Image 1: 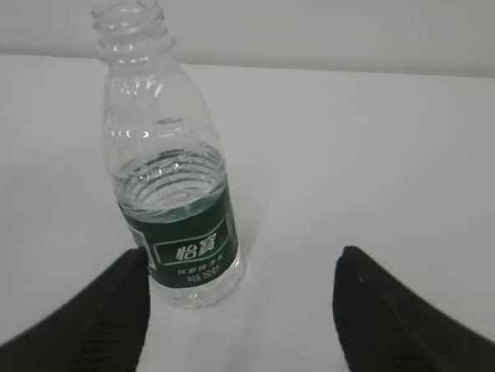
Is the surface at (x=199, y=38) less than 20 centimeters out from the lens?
No
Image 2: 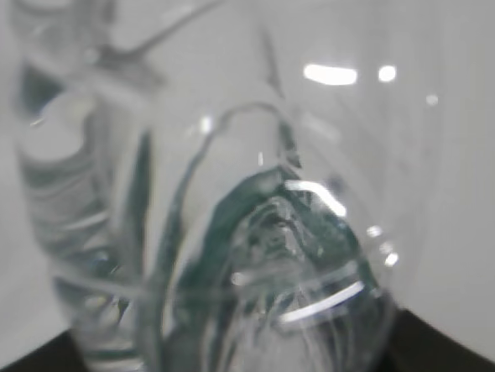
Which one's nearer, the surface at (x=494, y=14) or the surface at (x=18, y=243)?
The surface at (x=18, y=243)
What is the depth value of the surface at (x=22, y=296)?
23.6 centimeters
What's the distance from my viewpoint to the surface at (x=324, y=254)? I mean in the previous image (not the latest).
27.3 centimeters
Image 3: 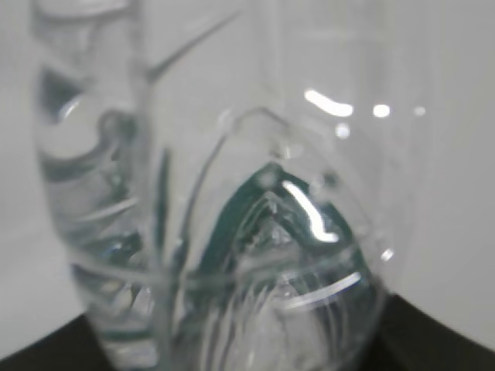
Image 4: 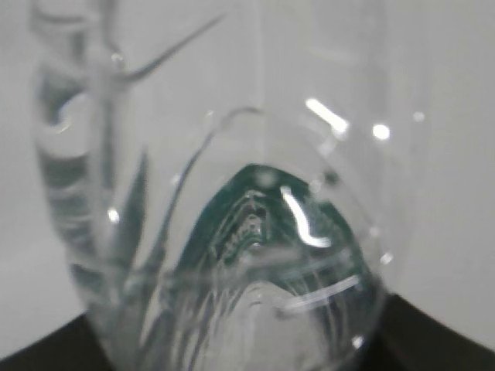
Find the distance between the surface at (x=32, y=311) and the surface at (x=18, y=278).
2.2 centimeters
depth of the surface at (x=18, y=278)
24.3 centimeters
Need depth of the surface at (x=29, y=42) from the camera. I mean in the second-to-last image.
23.4 centimeters
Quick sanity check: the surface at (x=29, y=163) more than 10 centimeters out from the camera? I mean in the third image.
Yes
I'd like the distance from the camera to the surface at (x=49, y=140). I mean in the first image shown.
42.3 centimeters
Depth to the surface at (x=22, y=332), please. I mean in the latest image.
24.0 centimeters
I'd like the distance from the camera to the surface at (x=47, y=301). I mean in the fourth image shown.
24.7 centimeters
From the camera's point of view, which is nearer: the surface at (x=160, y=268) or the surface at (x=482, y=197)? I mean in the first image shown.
The surface at (x=160, y=268)
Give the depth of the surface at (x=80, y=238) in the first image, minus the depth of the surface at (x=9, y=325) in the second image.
8.0 centimeters
